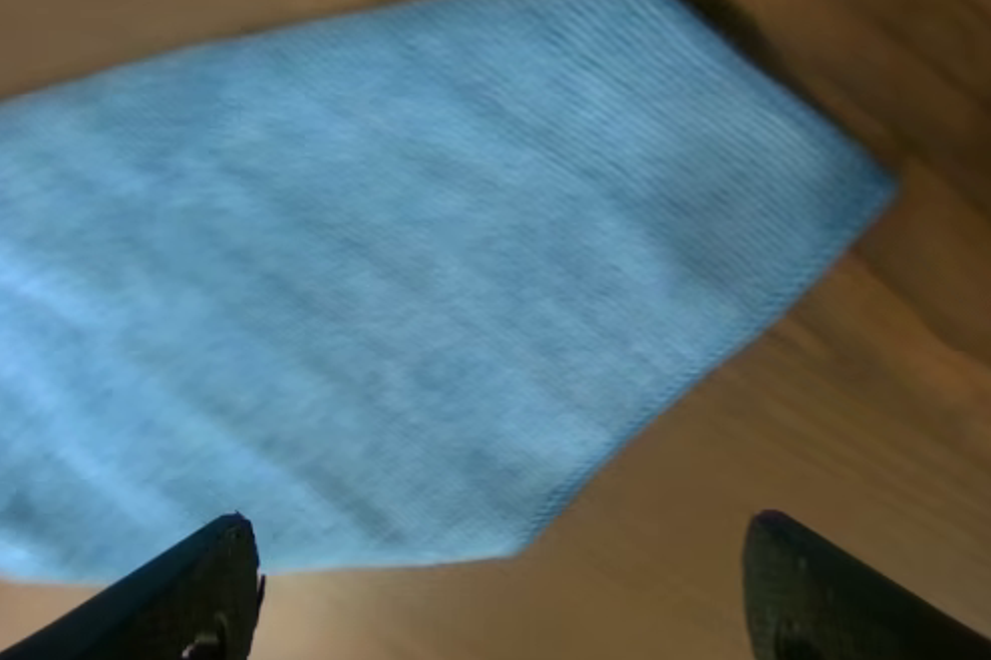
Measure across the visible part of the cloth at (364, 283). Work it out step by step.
True size ≈ 16.5 cm
Endpoints: (312, 24), (420, 563)
Size in pixels = sqrt((420 - 312)^2 + (563 - 24)^2) = 550 px
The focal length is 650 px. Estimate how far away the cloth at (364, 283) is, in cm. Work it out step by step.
Depth = focal length * true size / size in pixels = 650 * 16.5 / 550 = 19.5 cm
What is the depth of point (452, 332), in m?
0.187
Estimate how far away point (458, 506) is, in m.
0.205
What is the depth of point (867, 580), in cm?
7.0
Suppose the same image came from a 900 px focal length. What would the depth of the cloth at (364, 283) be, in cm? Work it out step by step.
Depth = focal length * true size / size in pixels = 900 * 16.5 / 550 = 27.0 cm
